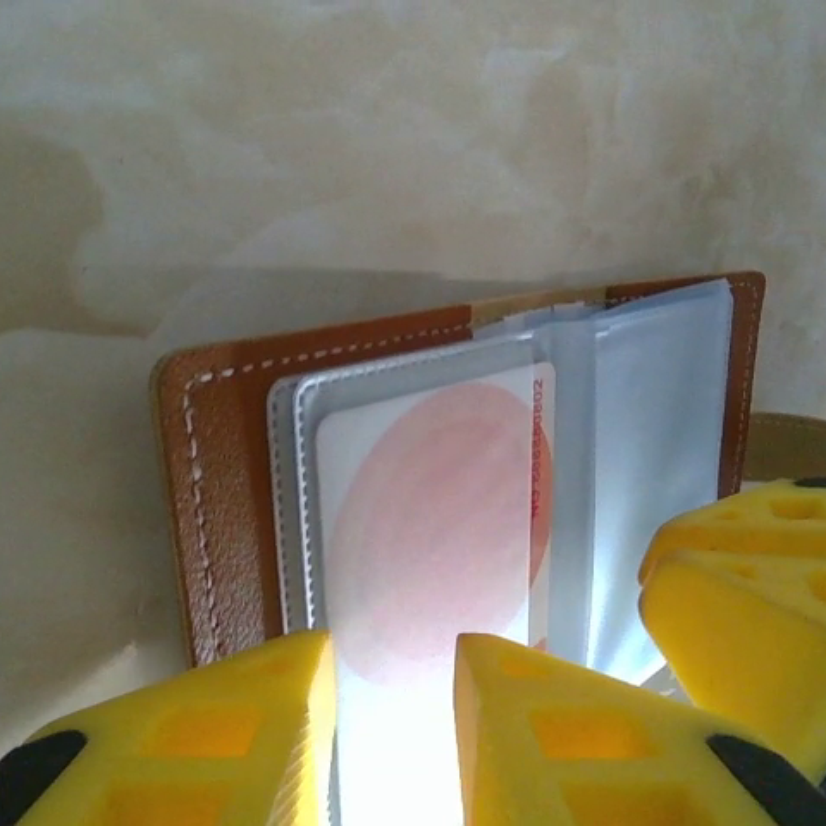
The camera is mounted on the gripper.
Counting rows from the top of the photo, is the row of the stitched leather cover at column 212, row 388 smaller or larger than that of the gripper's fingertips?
smaller

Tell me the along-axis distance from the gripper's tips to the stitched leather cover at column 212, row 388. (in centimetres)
1.3

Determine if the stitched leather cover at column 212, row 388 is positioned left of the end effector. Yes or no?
yes

